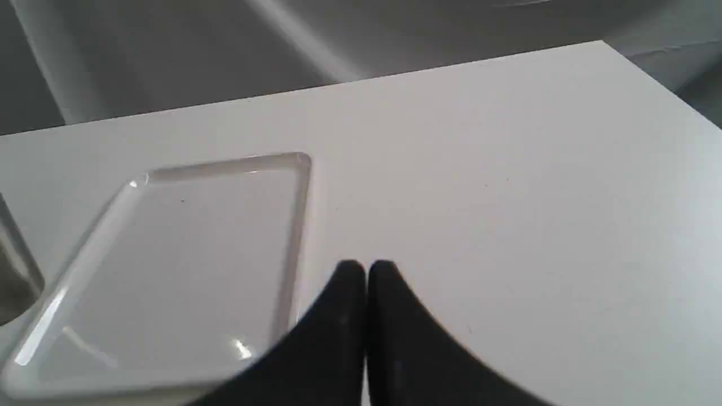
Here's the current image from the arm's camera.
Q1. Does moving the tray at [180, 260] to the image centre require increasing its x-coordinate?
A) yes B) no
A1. A) yes

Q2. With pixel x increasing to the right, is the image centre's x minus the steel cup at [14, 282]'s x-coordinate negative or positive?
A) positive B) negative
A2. A) positive

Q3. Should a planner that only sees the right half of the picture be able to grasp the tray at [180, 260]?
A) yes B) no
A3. B) no

